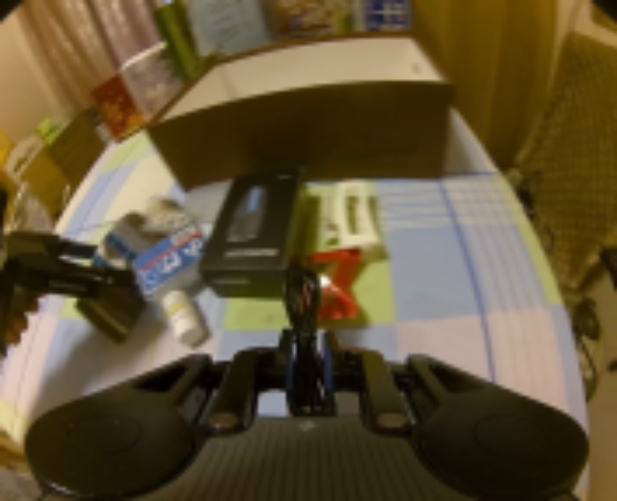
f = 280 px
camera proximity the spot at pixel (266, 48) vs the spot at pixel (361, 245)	The spot at pixel (361, 245)
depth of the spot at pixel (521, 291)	202 millimeters
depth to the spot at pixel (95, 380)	236 millimeters
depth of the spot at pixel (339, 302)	208 millimeters
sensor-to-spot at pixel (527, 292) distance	199 millimeters
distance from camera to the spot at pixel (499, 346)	183 millimeters
